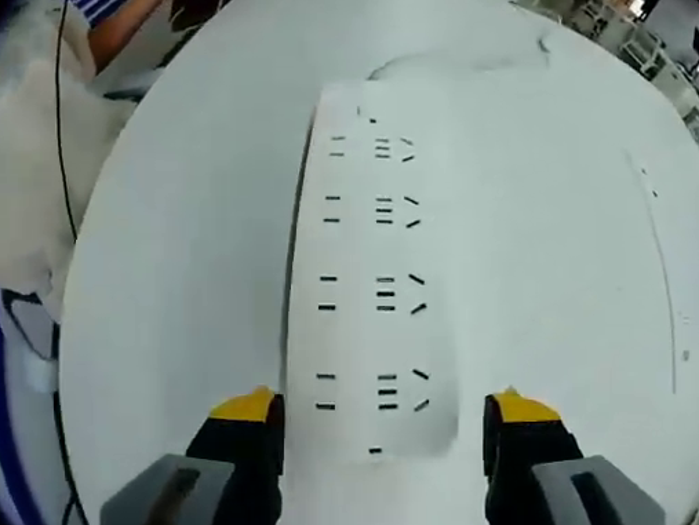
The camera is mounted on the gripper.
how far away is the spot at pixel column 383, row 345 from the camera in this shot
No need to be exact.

12 centimeters.

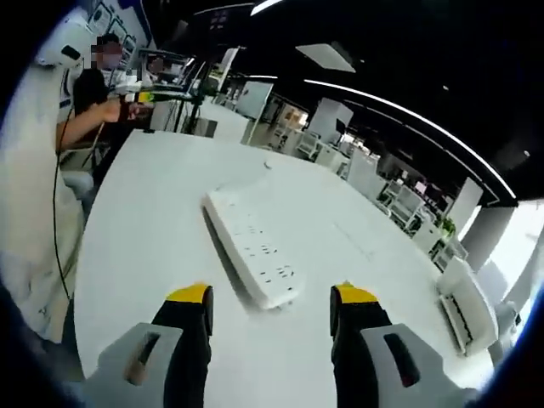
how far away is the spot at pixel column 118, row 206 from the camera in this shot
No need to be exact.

21 centimeters.

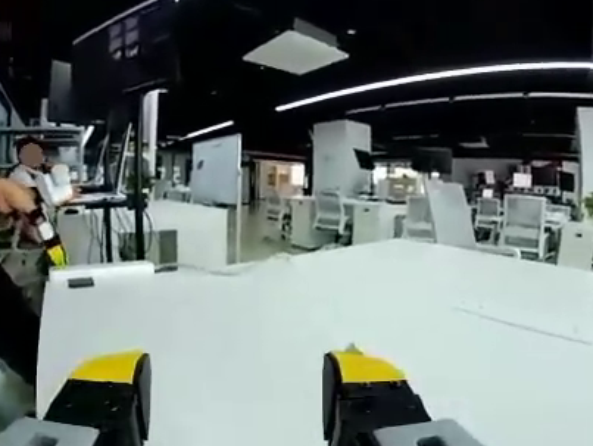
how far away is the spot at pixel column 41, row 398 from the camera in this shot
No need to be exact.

17 centimeters.

